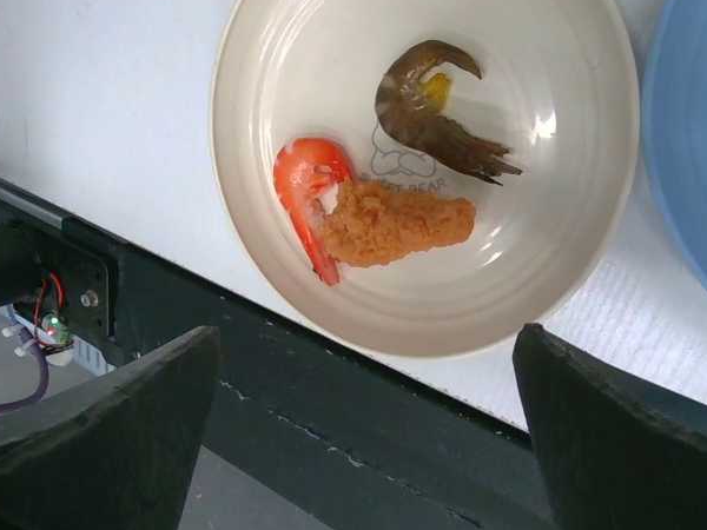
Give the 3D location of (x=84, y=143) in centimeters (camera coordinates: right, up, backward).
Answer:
(-18.8, 8.5, -36.3)

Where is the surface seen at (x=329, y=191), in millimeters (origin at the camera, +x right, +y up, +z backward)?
(-12, 38, -264)

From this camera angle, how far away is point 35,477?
0.226 feet

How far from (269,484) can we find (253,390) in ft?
0.248

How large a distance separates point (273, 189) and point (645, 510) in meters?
0.234

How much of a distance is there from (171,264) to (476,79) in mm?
243

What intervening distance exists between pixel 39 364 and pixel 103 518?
42.1 centimetres

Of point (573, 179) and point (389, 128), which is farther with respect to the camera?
point (389, 128)

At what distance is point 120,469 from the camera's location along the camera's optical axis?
0.300ft

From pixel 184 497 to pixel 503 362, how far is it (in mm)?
171

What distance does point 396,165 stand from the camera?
24.4cm

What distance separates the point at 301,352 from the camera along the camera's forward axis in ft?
1.042

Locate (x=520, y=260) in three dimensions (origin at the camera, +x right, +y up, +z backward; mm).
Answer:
(74, 2, -223)

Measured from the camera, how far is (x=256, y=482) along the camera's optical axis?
37.4 cm

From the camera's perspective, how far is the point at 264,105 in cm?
26.8

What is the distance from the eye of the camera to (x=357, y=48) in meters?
0.239

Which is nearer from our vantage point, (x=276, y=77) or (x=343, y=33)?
(x=343, y=33)

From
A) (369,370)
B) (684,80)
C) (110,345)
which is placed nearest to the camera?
(684,80)

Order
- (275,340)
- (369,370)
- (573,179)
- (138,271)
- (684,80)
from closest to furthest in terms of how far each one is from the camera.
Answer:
(684,80) → (573,179) → (369,370) → (275,340) → (138,271)

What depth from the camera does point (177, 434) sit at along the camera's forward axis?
0.385 feet

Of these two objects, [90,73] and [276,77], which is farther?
[90,73]

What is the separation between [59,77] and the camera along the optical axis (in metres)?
0.357

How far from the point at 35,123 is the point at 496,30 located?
342 millimetres
